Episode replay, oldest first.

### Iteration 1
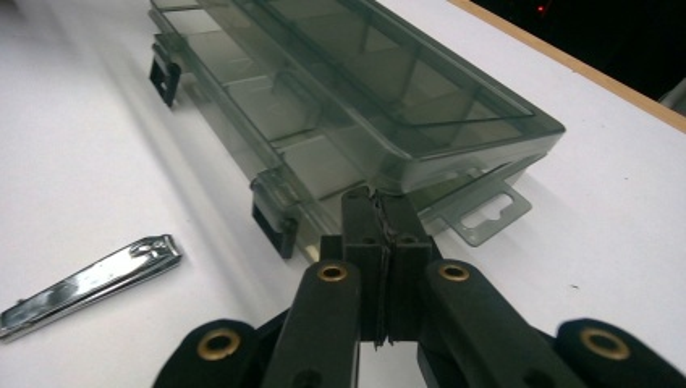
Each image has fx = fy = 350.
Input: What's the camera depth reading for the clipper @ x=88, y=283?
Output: Approx. 4.8 inches.

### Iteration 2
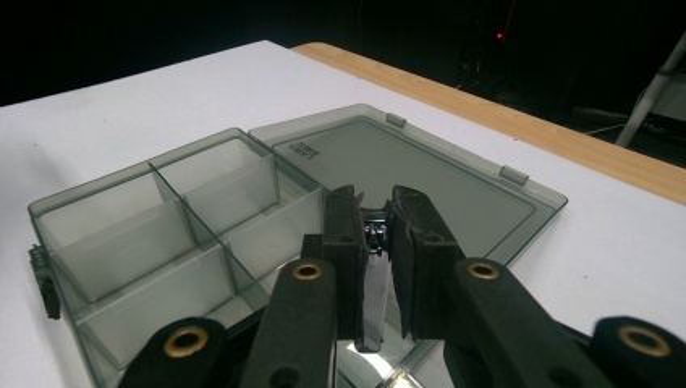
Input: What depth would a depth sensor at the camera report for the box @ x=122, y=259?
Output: Approx. 7.4 inches.

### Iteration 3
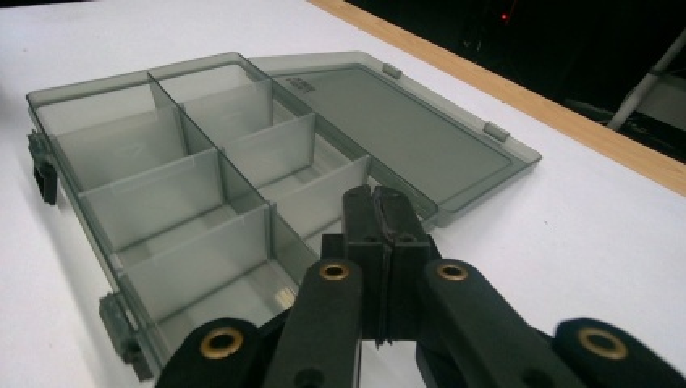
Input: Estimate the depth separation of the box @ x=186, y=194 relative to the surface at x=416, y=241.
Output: Approx. 4.2 inches.
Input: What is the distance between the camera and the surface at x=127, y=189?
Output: Approx. 6.3 inches.
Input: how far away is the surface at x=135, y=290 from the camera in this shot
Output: Approx. 5.2 inches.

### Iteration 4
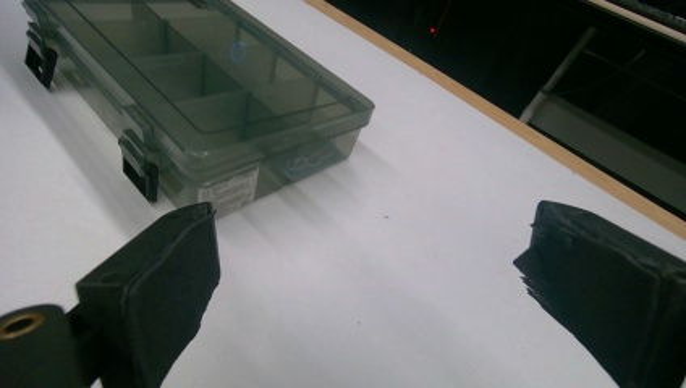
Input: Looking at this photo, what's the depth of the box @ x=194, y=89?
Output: Approx. 9.5 inches.
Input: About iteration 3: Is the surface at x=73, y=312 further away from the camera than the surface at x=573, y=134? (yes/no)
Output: No.
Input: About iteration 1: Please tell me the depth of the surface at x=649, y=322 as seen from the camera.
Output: Approx. 6.3 inches.
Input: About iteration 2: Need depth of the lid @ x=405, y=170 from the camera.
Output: Approx. 11.1 inches.
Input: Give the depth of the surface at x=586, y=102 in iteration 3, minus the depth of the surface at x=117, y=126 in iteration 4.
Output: 57.5 inches.
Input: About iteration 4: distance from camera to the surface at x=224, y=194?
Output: Approx. 7.0 inches.
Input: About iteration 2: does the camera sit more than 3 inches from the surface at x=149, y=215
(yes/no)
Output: Yes.
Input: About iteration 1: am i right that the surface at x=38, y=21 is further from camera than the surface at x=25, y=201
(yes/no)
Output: Yes.
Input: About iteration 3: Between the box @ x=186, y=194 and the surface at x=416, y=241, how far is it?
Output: Approx. 5.7 inches.
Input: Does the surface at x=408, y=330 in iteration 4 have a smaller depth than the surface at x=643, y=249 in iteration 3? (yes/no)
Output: Yes.
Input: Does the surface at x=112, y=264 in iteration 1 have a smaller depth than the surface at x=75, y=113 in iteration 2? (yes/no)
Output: Yes.
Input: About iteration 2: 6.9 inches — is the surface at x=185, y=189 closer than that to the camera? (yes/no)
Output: No.
